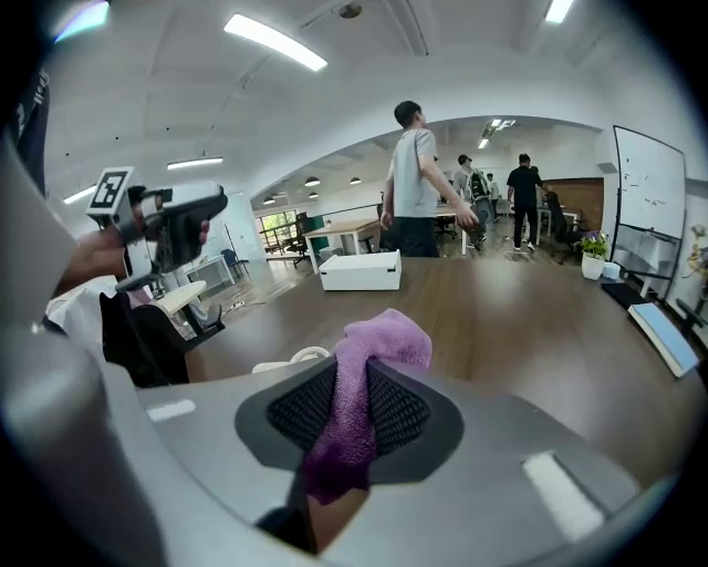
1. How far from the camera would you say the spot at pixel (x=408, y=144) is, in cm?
85.4 cm from the camera.
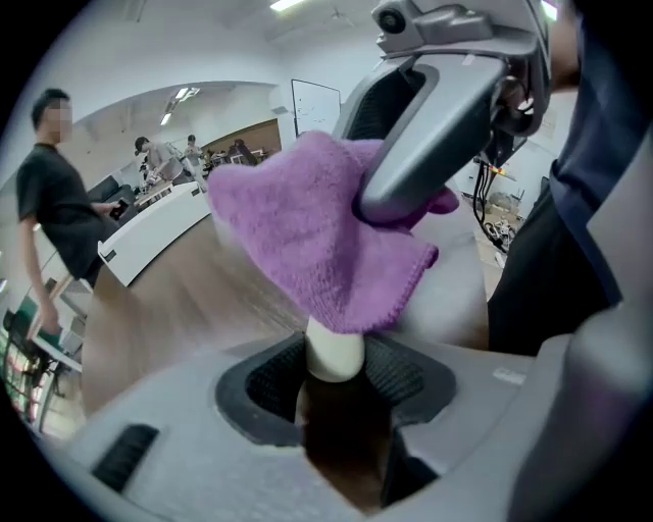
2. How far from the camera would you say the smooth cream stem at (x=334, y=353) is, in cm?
6.5 cm from the camera.
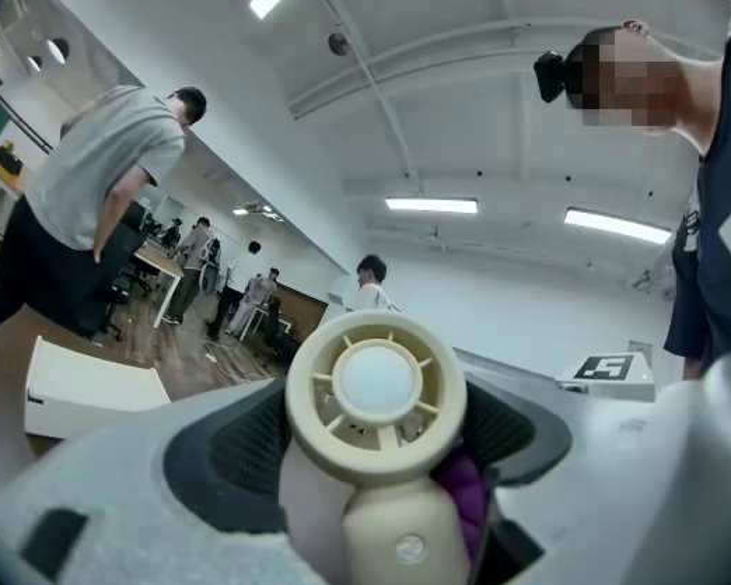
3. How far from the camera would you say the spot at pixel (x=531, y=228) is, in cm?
249.3 cm from the camera.
